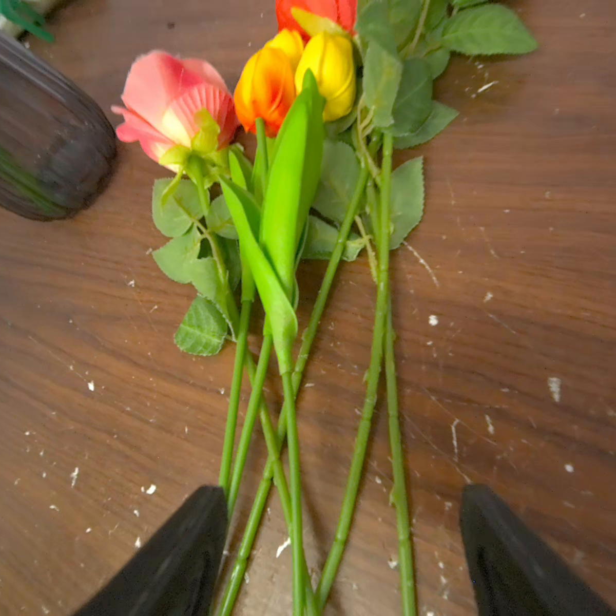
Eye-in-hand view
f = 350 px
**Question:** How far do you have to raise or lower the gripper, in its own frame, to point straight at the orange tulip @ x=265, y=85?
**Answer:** up by 105 millimetres

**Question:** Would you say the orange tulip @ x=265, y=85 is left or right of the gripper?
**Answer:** left

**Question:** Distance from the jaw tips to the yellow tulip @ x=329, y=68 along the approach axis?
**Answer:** 163 millimetres

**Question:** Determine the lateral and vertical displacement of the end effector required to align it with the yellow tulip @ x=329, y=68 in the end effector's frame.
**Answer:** right by 2 millimetres, up by 113 millimetres

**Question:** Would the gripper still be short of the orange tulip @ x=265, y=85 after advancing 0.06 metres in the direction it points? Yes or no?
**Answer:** yes

